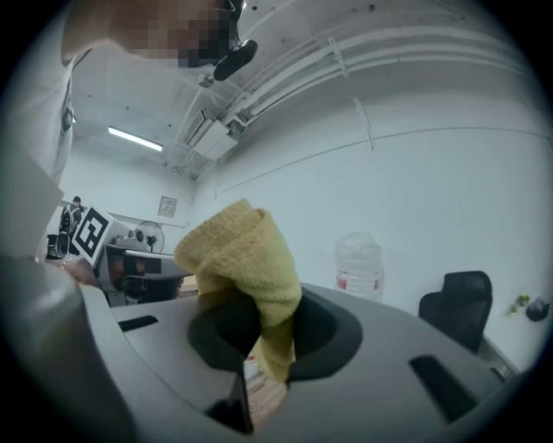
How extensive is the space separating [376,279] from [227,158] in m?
2.653

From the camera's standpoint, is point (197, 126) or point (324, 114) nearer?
point (324, 114)

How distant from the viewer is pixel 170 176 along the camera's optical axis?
9.361 feet

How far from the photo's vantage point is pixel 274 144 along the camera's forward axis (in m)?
1.510

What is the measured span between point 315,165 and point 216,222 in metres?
1.198

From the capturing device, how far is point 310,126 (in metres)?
1.204

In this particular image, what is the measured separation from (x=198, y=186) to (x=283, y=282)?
3840 millimetres

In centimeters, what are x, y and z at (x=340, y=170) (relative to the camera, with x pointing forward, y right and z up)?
(96.6, 50.0, 38.0)

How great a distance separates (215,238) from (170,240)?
4.004 metres

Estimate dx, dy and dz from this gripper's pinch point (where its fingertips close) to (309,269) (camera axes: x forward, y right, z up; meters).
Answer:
(0.878, 0.263, -0.353)

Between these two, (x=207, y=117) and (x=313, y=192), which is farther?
(x=207, y=117)

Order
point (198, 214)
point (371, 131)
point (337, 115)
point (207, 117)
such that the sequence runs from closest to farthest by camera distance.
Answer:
1. point (371, 131)
2. point (337, 115)
3. point (207, 117)
4. point (198, 214)

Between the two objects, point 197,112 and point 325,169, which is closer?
point 325,169

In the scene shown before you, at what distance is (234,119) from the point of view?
1637mm

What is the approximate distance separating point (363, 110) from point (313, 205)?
1006mm

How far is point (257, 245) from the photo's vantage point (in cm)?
7.5

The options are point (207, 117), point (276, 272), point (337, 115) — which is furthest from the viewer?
point (207, 117)

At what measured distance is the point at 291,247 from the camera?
112.9 centimetres

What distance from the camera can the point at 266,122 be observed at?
1710 mm

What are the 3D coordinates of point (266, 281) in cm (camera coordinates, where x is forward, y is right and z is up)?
(7.3, -0.6, -3.7)

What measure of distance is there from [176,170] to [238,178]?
2.374 m

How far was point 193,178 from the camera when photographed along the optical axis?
332.2cm

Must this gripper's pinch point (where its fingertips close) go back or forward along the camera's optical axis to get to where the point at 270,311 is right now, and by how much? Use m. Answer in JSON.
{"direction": "back", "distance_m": 0.029}

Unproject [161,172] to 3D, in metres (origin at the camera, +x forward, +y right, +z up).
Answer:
(2.659, -2.975, 1.158)

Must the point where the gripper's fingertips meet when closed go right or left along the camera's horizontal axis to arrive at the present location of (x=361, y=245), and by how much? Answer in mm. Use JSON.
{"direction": "right", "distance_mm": 422}

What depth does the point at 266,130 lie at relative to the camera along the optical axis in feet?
5.467

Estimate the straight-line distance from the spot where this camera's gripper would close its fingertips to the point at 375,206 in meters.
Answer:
0.948
